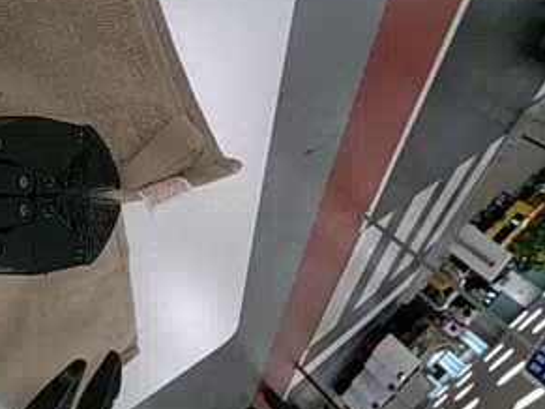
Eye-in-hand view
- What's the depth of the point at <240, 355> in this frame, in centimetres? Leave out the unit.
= 374.6
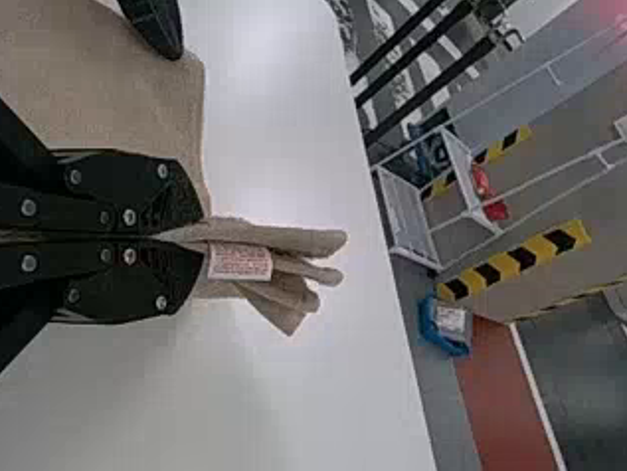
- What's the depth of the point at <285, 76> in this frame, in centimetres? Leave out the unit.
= 60.4
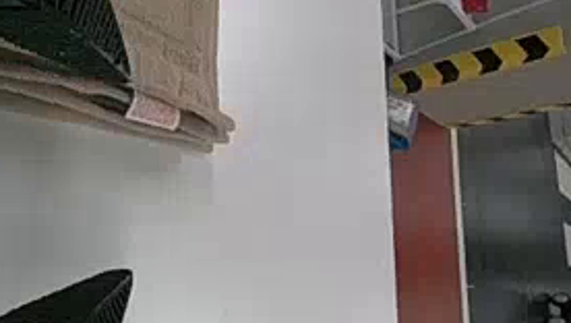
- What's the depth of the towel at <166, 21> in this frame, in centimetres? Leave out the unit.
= 28.4
